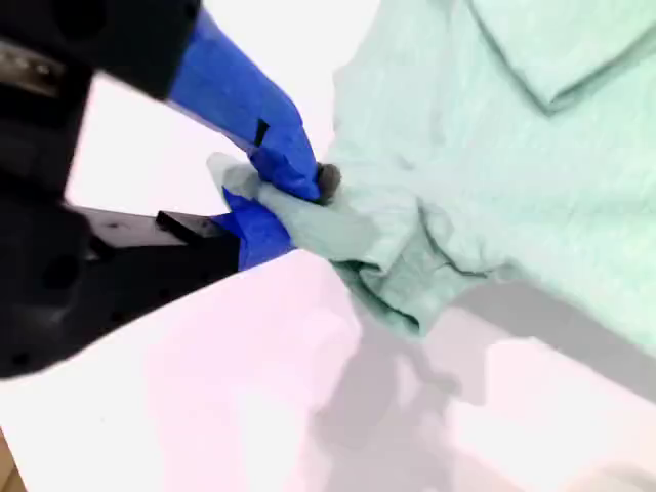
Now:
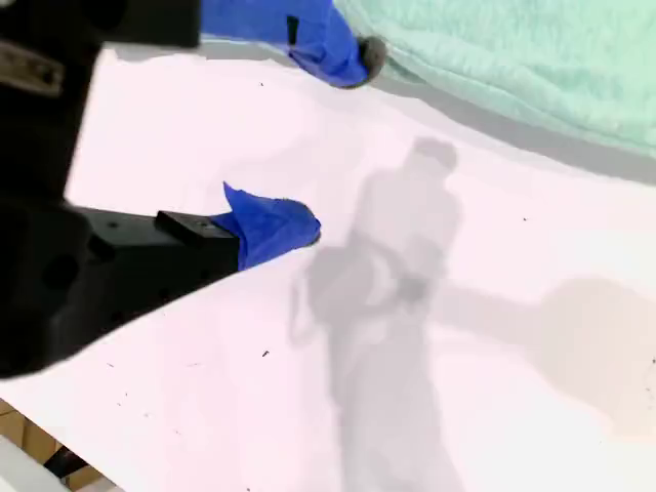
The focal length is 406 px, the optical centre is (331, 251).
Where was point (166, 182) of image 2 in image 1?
[334, 283]
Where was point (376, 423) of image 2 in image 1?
out of view
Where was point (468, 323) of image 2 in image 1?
out of view
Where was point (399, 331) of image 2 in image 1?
out of view
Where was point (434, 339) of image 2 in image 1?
out of view
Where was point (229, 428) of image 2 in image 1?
out of view
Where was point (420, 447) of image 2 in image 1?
out of view
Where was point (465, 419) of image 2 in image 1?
out of view
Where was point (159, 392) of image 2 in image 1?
out of view
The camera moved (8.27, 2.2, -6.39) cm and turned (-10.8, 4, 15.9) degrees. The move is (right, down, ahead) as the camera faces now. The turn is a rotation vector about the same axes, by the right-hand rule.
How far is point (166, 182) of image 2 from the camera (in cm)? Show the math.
Match in image 1: (334, 283)
Lens distortion: small
Without the rotation = (334, 283) rotated by (10.8, -4, -15.9) degrees = (304, 209)
Parallax in x = 304 - 166 = 138 px
Pixels from centre = 304 - 331 = -27 px
Depth = (focal length × move right - pixels from centre × move ahead) / parallax = (406 × 8.27 - (-27) × (-6.39)) / 138 = (3357.62 - 172.53) / 138 = 3185.09 / 138 = 23.1 cm
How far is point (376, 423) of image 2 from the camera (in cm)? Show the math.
Match in image 1: out of view, so can't triangulate
Depth by eye ≈ 16.6 cm
